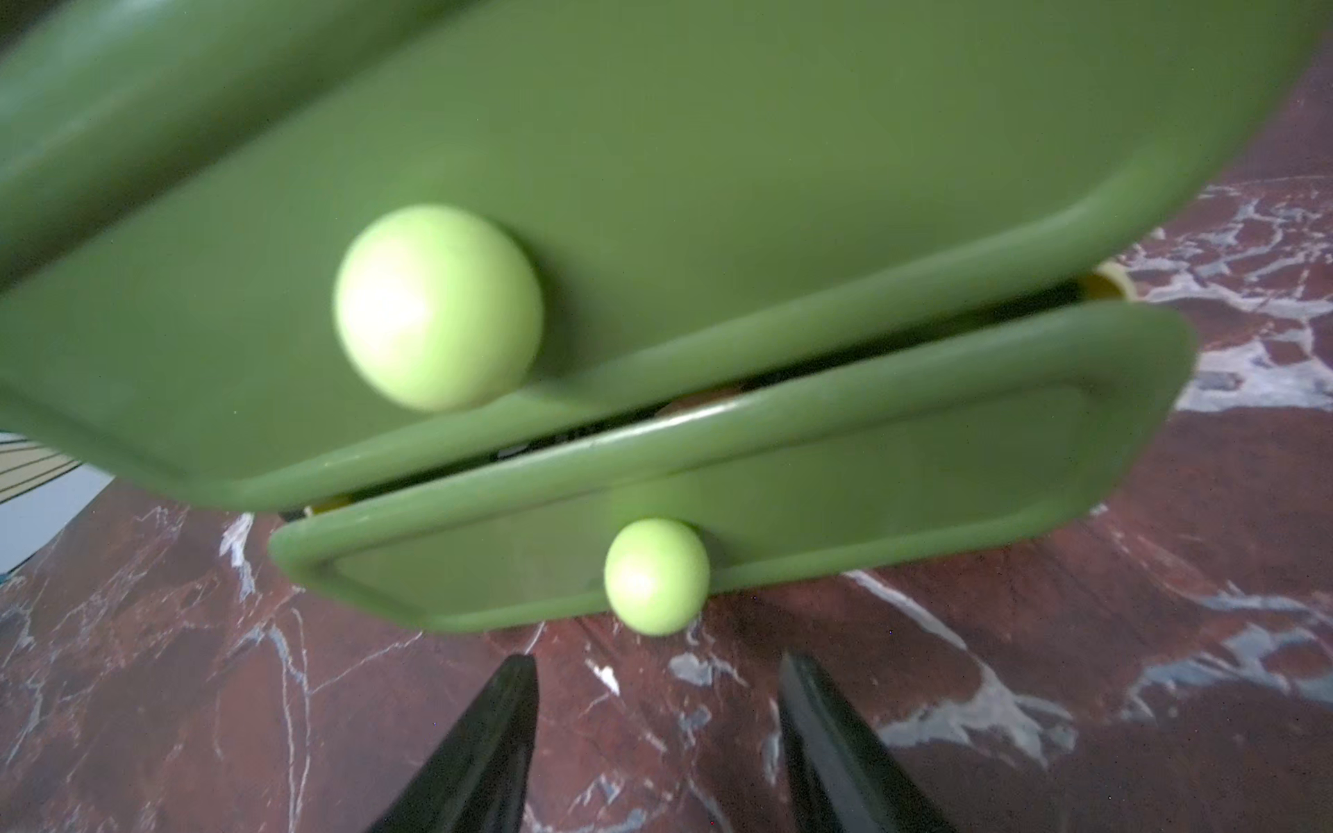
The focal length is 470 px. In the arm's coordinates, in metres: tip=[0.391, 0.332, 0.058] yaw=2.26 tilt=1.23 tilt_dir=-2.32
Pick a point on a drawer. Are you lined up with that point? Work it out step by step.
Drawer: pixel (946, 446)
Going straight down, the gripper lands at: (711, 720)
Gap right in the picture ≈ 0.063 m
Gap up in the picture ≈ 0.027 m
Picture right, in the arm's axes = (cos(yaw), sin(yaw)) = (cos(2.26), sin(2.26)) = (-0.636, 0.772)
Picture up, in the arm's axes = (-sin(yaw), cos(yaw)) = (-0.772, -0.636)
Move = gap right × picture right + gap up × picture up = 0.063 × (-0.636, 0.772) + 0.027 × (-0.772, -0.636) = (-0.061, 0.031) m
Target = tip + move = (0.391, 0.332) + (-0.061, 0.031) = (0.330, 0.363) m
Length of the move = √((-0.061)² + 0.031²) = 0.068 m
Lined up (within 0.02 m)? 0.068 ≥ 0.02, so no
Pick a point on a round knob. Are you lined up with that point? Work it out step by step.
Round knob: pixel (437, 293)
Going straight down, the gripper lands at: (711, 720)
Gap right in the picture ≈ 0.002 m
Gap up in the picture ≈ 0.019 m
Picture right, in the arm's axes = (cos(yaw), sin(yaw)) = (cos(2.26), sin(2.26)) = (-0.636, 0.772)
Picture up, in the arm's axes = (-sin(yaw), cos(yaw)) = (-0.772, -0.636)
Move = gap right × picture right + gap up × picture up = 0.002 × (-0.636, 0.772) + 0.019 × (-0.772, -0.636) = (-0.016, -0.011) m
Target = tip + move = (0.391, 0.332) + (-0.016, -0.011) = (0.375, 0.321) m
Length of the move = √((-0.016)² + (-0.011)²) = 0.019 m
Lined up (within 0.02 m)? 0.019 < 0.02, so yes
